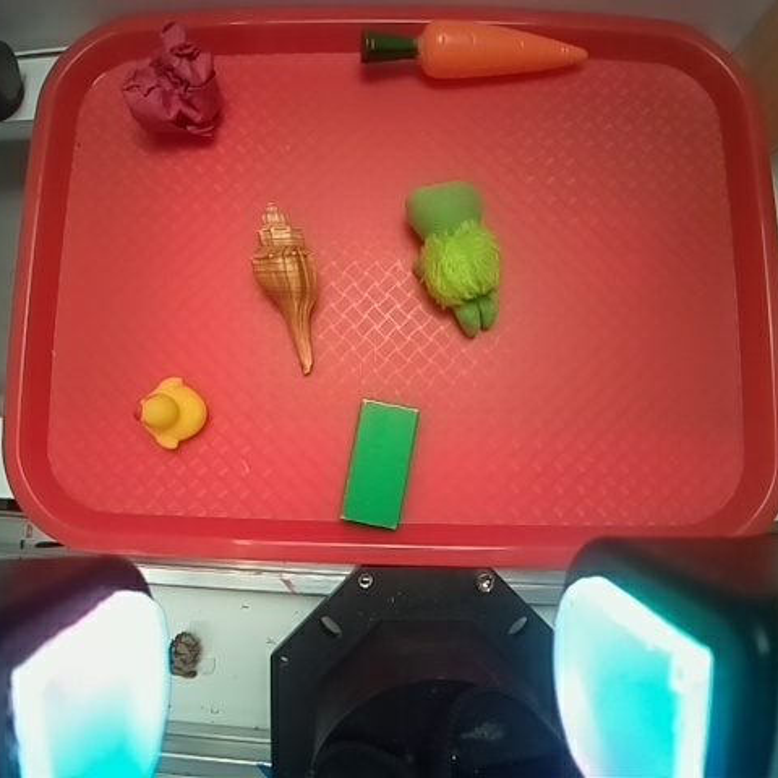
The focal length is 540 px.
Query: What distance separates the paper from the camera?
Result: Estimated at 27.8 centimetres.
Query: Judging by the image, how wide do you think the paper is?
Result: Best guess: 4.8 centimetres.
